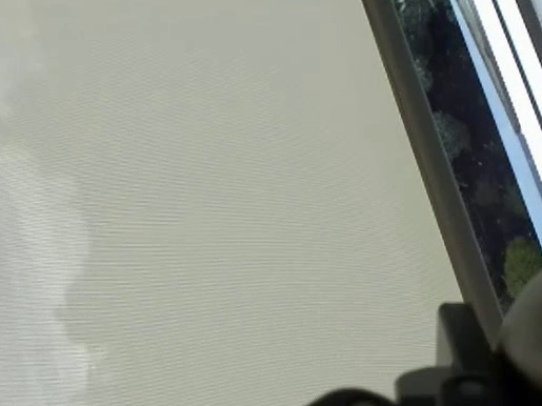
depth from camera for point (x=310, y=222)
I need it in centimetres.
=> Close to 93.9 centimetres.
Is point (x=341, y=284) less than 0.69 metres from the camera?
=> No.
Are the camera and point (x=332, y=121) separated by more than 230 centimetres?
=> No.
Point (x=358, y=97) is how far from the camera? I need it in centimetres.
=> 101.3 centimetres, roughly.
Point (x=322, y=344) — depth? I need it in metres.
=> 0.882 metres from the camera.
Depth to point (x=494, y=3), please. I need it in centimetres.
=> Around 123.4 centimetres.
